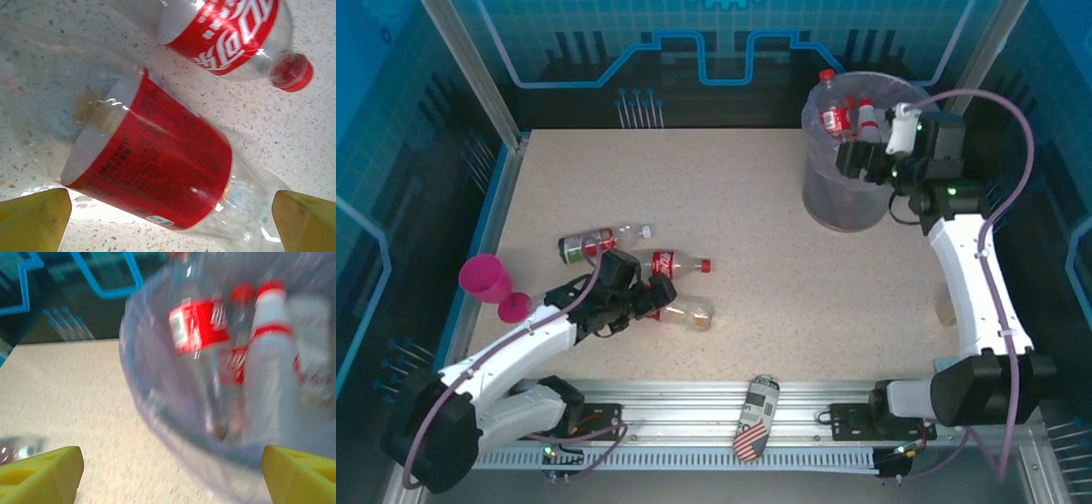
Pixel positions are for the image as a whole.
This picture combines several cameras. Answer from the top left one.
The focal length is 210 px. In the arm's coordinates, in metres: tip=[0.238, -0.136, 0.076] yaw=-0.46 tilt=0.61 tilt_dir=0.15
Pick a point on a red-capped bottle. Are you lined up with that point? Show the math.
Red-capped bottle: at (231, 31)
Going straight down, the gripper lands at: (170, 200)
Gap right in the picture: about 0.041 m
Gap up in the picture: about 0.081 m
Picture right, in the arm's axes = (cos(yaw), sin(yaw)) = (cos(-0.46), sin(-0.46)) = (0.896, -0.444)
Picture up, in the arm's axes = (-sin(yaw), cos(yaw)) = (0.444, 0.896)
Move = gap right * picture right + gap up * picture up = 0.041 * (0.896, -0.444) + 0.081 * (0.444, 0.896) = (0.073, 0.054) m
New position = tip + move = (0.238, -0.136) + (0.073, 0.054) = (0.311, -0.082) m
Length of the move = sqrt(0.073^2 + 0.054^2) = 0.091 m
Lined up (within 0.02 m)? 0.091 >= 0.02, so no
